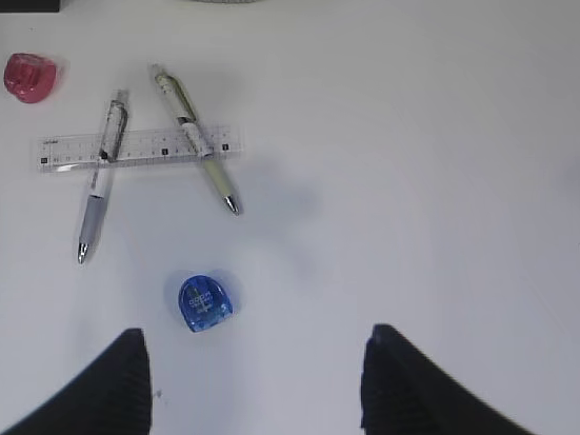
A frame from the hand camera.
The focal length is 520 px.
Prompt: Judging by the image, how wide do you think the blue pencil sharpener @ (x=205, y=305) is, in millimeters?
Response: ~36 mm.

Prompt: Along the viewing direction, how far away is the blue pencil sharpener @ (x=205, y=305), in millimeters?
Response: ~393 mm.

